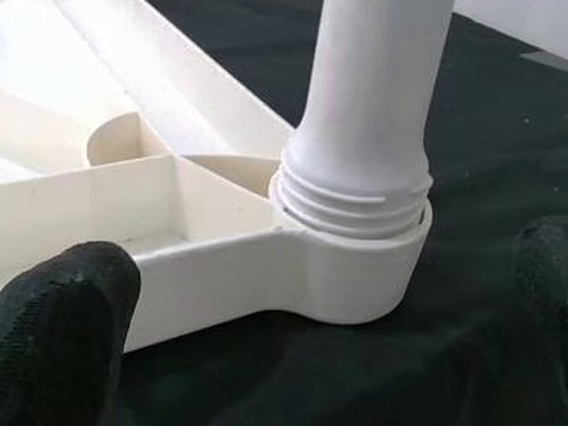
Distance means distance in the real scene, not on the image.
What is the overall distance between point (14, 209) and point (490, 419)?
175mm

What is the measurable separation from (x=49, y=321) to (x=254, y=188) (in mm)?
153

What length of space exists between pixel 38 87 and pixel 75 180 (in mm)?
140

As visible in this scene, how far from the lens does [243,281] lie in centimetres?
20.3

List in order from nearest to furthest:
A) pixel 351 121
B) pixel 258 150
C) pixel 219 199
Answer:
pixel 351 121
pixel 219 199
pixel 258 150

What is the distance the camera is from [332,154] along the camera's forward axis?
191 millimetres

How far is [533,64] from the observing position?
1.633 ft

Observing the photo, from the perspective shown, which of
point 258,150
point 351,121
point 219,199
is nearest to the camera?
point 351,121

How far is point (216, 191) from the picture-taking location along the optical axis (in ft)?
0.718

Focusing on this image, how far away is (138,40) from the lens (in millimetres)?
373

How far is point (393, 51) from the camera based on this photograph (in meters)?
0.171

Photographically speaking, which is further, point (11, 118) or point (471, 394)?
point (11, 118)

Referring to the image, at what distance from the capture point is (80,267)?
8.4cm

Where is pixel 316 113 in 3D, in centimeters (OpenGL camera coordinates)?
(1.0, 3.0, -19.1)

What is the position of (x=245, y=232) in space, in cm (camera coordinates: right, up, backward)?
(-1.4, -0.7, -21.6)

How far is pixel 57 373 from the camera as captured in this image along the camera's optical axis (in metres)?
0.072

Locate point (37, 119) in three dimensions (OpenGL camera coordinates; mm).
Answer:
(-104, 39, -261)

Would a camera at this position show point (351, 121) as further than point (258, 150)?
No

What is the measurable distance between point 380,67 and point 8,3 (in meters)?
0.346

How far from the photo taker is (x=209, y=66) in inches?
11.53

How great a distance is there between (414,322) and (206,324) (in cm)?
7.3

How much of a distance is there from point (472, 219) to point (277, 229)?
0.121 metres
